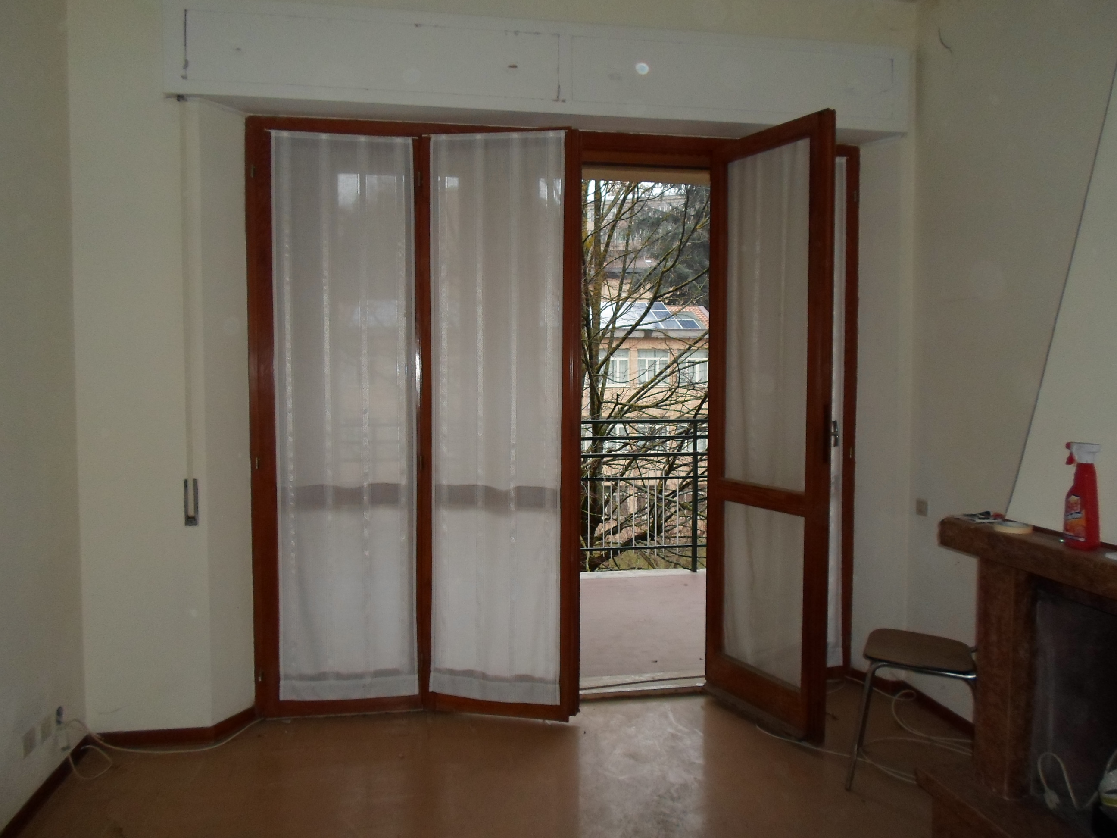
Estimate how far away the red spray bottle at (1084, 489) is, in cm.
200.0
